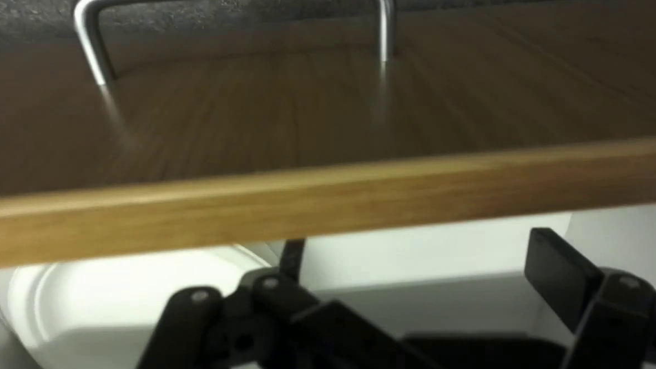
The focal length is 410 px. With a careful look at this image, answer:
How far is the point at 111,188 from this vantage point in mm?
88

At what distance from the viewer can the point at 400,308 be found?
0.924 feet

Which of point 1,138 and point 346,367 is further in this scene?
point 1,138

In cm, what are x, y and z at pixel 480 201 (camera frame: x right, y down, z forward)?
(3.5, 0.4, 9.2)

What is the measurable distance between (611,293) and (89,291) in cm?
24.8

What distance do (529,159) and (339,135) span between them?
1.69 inches

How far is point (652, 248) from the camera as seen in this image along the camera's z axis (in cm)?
18.3

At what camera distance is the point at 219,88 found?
12.9 centimetres

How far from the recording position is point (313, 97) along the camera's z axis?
0.119m

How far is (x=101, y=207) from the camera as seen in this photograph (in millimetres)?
86

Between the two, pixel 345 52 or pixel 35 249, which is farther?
pixel 345 52

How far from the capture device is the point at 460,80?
0.122m

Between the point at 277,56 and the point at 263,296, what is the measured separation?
87 millimetres

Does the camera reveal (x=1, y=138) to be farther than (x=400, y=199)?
Yes

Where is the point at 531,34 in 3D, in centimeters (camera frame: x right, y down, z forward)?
(7.7, -5.7, 15.3)

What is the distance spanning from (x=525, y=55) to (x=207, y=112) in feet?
0.341

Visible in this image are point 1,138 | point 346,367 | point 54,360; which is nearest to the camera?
point 346,367

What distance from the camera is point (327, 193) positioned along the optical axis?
3.46 inches

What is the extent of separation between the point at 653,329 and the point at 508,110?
72 mm

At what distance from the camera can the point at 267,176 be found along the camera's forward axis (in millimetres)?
87

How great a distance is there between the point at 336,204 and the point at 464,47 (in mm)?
90

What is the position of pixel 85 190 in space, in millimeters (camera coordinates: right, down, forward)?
(-51, 1, 88)

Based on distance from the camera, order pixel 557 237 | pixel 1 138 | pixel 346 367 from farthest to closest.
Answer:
pixel 557 237 → pixel 1 138 → pixel 346 367
